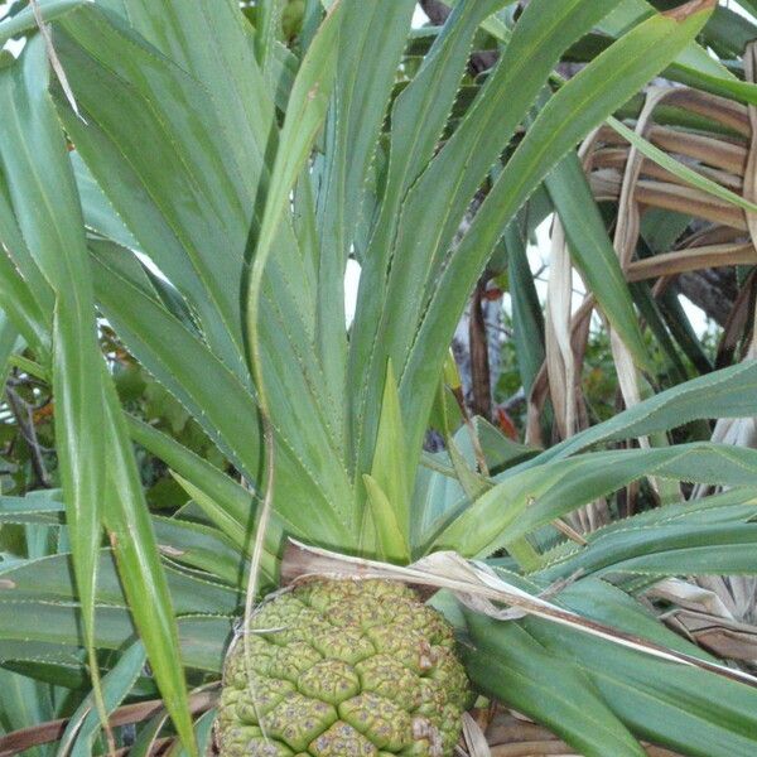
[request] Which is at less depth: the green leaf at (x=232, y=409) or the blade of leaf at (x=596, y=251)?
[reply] the green leaf
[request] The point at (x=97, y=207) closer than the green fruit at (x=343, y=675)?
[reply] no
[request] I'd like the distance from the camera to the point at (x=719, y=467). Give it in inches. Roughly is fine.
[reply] 54 in
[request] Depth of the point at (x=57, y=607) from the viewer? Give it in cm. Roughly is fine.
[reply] 132 cm
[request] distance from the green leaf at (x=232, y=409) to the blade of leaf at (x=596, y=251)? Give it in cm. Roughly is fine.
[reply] 49 cm
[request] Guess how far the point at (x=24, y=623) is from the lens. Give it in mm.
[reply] 1304 mm
